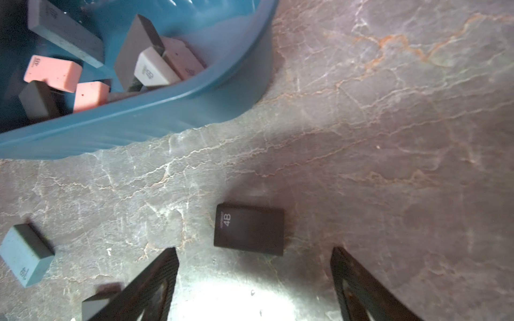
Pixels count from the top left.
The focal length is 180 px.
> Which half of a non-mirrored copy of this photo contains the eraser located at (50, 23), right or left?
Left
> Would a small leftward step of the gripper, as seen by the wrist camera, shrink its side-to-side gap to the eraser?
Yes
